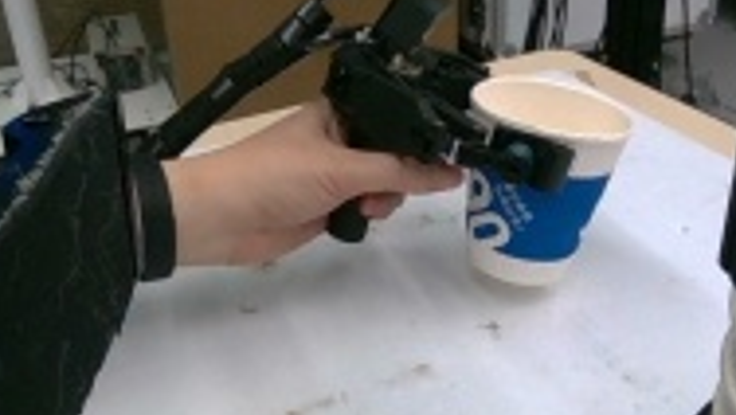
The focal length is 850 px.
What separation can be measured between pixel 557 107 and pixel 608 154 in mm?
49

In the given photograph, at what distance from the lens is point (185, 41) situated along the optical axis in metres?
2.04

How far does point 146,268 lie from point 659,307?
27.3cm

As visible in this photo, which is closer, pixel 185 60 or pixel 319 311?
pixel 319 311

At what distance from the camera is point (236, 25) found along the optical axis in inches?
80.38

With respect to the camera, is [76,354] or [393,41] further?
[393,41]

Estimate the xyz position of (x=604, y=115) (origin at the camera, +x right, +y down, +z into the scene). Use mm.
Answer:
(126, -49, 453)

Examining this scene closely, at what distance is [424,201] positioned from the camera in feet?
1.93

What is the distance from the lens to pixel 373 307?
48.2 cm

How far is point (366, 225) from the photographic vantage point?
0.47m

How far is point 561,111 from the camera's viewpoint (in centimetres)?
45.7

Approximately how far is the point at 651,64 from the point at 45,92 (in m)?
1.51

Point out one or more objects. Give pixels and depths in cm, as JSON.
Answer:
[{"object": "cup", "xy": [542, 205], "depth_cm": 42.6}]

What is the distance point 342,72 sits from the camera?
42.9cm

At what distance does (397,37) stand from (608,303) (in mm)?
187

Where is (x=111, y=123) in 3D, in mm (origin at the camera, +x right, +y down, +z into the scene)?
(-31, -10, 102)

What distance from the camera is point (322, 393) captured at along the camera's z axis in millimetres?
422
